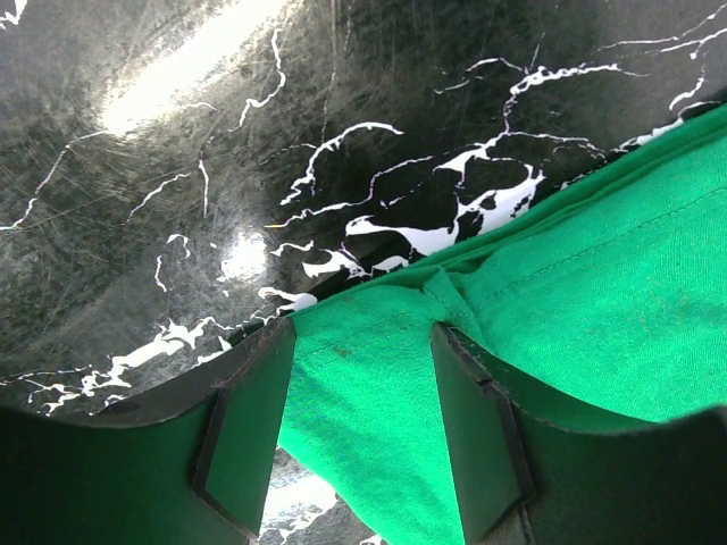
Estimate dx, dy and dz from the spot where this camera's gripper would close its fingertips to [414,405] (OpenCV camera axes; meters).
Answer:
(0.021, 0.030, 0.020)

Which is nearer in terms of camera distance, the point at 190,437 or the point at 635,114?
the point at 190,437

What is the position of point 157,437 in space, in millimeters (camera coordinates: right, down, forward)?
(-28, 22, 59)

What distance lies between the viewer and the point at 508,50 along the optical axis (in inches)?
4.37

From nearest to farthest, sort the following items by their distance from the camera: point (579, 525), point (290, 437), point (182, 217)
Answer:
point (579, 525), point (182, 217), point (290, 437)

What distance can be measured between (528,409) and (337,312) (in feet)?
0.268

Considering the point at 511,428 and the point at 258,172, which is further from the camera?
the point at 258,172

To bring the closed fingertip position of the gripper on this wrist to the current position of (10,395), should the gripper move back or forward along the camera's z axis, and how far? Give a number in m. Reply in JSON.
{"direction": "forward", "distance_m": 0.022}

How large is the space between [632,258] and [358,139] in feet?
0.299

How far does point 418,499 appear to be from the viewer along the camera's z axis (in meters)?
0.196

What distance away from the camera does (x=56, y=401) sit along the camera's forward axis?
0.173m

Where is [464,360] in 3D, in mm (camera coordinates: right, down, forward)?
(25, 21, 110)

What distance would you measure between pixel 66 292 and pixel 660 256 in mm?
192

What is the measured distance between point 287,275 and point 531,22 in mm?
97

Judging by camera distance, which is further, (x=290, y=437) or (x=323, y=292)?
(x=290, y=437)

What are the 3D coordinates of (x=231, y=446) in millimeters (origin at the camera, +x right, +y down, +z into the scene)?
(-28, 35, 91)

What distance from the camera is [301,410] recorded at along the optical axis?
16.8 cm

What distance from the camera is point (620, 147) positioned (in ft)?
0.402

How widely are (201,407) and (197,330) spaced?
85 mm

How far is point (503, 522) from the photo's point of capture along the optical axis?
7.8 cm

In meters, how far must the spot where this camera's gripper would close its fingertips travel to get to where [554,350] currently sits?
0.069

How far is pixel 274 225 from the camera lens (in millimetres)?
135

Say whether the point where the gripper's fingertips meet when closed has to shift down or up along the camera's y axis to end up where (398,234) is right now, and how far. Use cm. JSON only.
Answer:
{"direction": "up", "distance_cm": 3.2}

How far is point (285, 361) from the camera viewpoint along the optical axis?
0.147 m

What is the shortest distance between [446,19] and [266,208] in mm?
70

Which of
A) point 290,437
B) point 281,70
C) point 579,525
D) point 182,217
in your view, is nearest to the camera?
point 579,525

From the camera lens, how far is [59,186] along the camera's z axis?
130 mm
